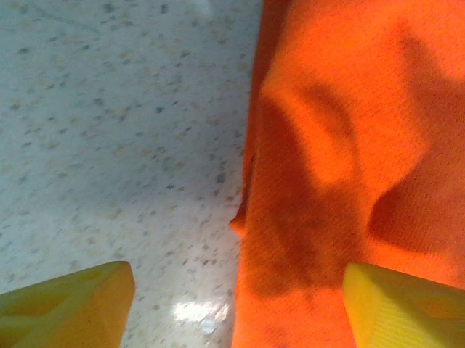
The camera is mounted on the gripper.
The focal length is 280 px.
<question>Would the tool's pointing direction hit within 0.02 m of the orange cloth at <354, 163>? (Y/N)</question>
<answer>N</answer>
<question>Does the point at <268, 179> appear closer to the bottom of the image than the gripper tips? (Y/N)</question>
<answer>N</answer>
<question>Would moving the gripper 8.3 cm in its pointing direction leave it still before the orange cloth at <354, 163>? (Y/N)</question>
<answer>N</answer>
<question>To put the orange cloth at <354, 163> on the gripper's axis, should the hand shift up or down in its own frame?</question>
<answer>up</answer>
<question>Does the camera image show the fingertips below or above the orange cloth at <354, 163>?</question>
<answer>below</answer>
